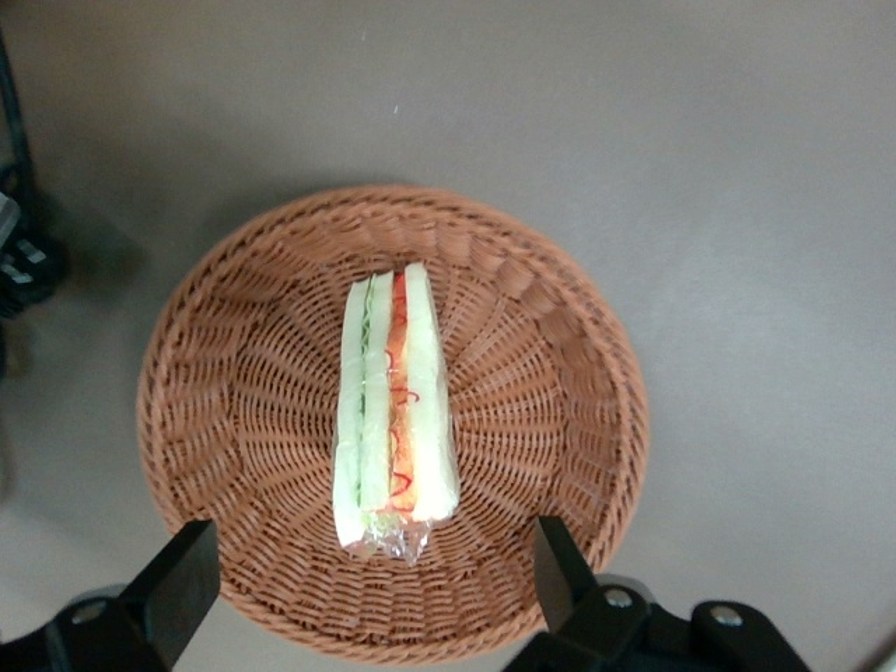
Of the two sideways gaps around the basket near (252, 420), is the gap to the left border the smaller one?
Yes

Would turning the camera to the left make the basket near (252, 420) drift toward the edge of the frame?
No

